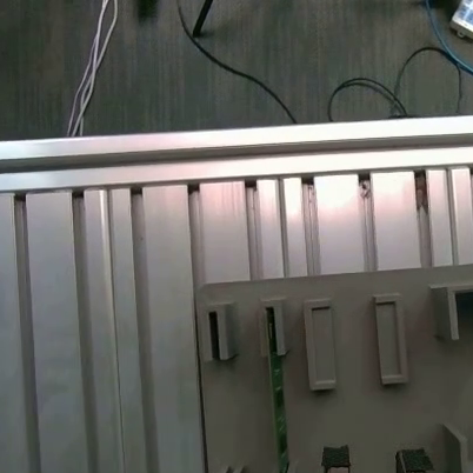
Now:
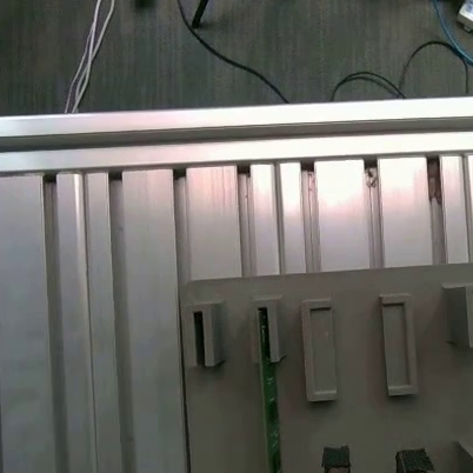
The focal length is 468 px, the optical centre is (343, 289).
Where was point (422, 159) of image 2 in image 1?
[411, 173]
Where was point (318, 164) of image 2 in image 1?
[317, 178]
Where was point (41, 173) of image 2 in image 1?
[70, 190]
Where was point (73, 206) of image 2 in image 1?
[99, 219]
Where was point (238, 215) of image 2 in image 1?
[246, 225]
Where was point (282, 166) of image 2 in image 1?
[286, 181]
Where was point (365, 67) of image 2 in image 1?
[361, 73]
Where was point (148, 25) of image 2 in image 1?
[150, 34]
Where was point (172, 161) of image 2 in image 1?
[187, 178]
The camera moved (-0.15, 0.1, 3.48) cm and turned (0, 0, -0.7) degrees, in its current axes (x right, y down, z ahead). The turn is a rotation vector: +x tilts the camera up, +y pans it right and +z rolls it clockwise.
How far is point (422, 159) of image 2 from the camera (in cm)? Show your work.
Same point in image 1: (411, 173)
Lens distortion: small
With the camera's turn undone = (411, 173) rotated by (0, 0, 0.7) degrees = (412, 174)
Disparity in y = 174 - 159 = 15 px
Pixels from centre = 174 - 289 = -115 px
Depth = (focal length × move down - pixels from centre × move ahead) / disparity = (468 × 0.1 - (-115) × 3.48) / 15 = (46.8 - (-400.2)) / 15 = 447 / 15 = 29.8 cm
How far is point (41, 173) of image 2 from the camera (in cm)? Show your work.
Same point in image 1: (70, 190)
Lens distortion: too large to triangulate
Depth ≈ 28.5 cm
